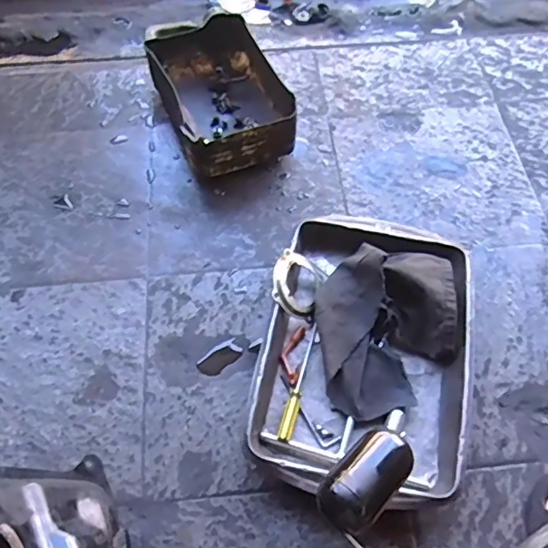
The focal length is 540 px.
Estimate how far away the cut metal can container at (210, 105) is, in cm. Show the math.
Edges: (186, 22), (248, 167)
True span across the view: about 26.3 cm
Span in the image = sqrt((248 - 186)^2 + (167 - 22)^2) = 158 px
Depth = focal length * true span / span in the image = 540 * 26.3 / 158 = 89.9 cm
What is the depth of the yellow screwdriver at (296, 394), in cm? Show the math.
Edges: (315, 324), (283, 442)
True span across the view: about 15.0 cm
Span in the image = sqrt((315 - 283)^2 + (442 - 324)^2) = 122 px
Depth = focal length * true span / span in the image = 540 * 15.0 / 122 = 66.4 cm
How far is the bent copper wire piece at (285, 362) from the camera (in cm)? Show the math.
Edges: (300, 326), (291, 385)
True span across the view: about 7.7 cm
Span in the image = sqrt((300 - 291)^2 + (385 - 326)^2) = 60 px
Depth = focal length * true span / span in the image = 540 * 7.7 / 60 = 69.3 cm
